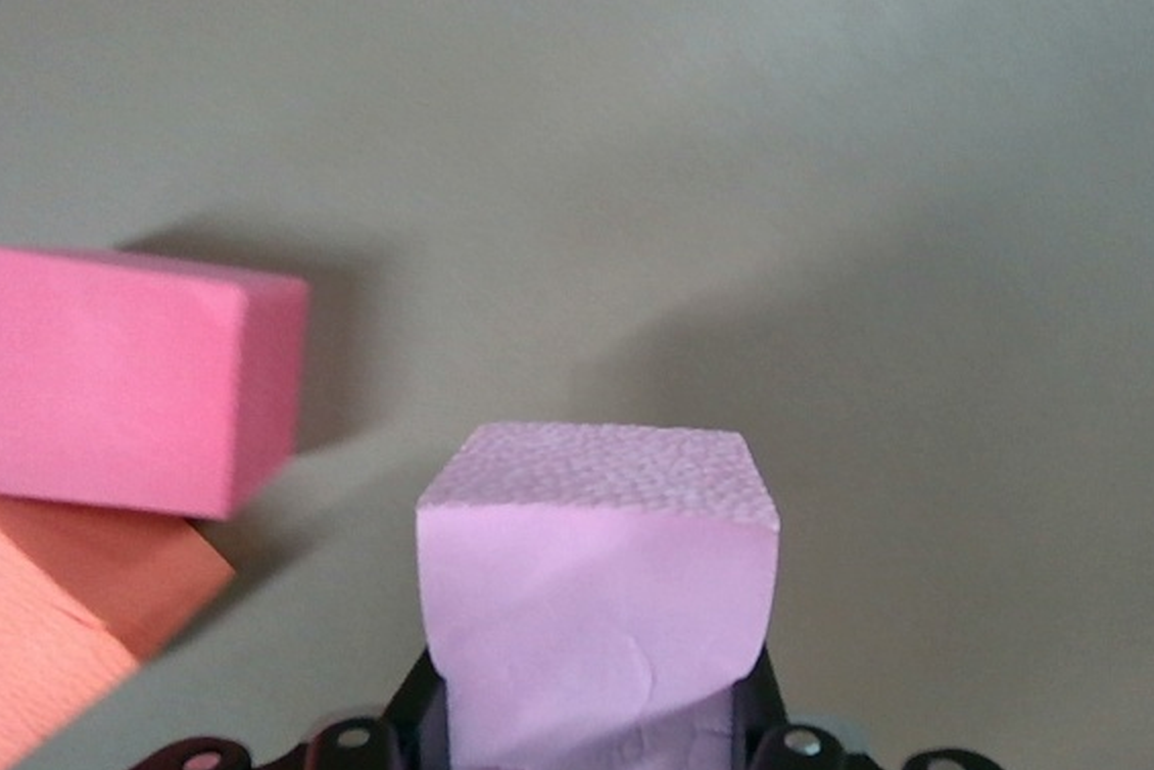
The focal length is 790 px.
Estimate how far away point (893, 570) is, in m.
0.295
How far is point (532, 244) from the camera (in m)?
0.256
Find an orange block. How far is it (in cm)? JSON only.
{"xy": [90, 583], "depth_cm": 20.8}
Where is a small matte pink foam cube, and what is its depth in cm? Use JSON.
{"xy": [143, 376], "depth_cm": 19.3}
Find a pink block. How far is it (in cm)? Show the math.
Position in the image: (597, 560)
Edge pixels: (427, 631), (759, 643)
Size in the image = √((759 − 427)² + (643 − 631)²) = 332 px
Real size ≈ 5.6 cm
Distance = focal length × real size ÷ size in the image = 790 × 5.6 ÷ 332 = 13.3 cm
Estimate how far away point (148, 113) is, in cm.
23.4
